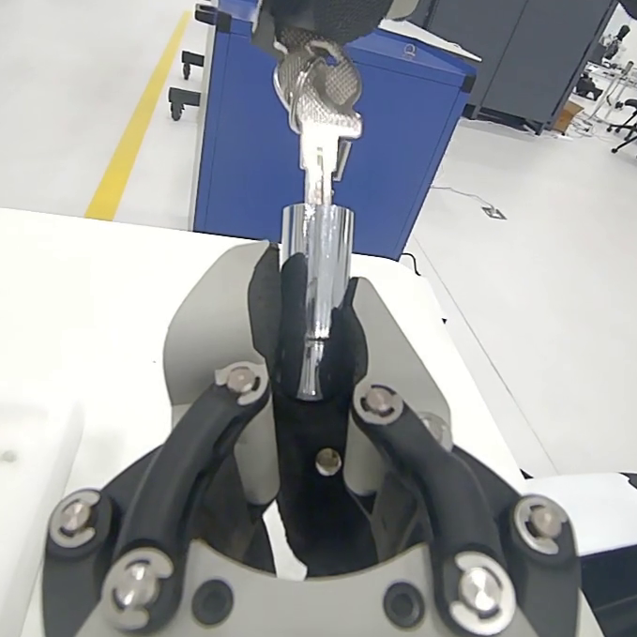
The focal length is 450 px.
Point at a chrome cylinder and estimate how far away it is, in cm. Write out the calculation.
Location: (319, 233)
Edges: (307, 399), (319, 204)
Apparent span = sqrt((319 - 307)^2 + (399 - 204)^2) = 195 px
Physical span ≈ 4.9 cm
Distance from the camera = focal length * physical span / apparent span = 450 * 4.9 / 195 = 11.3 cm
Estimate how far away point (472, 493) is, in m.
0.072
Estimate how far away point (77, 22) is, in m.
3.775
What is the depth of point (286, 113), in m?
1.057
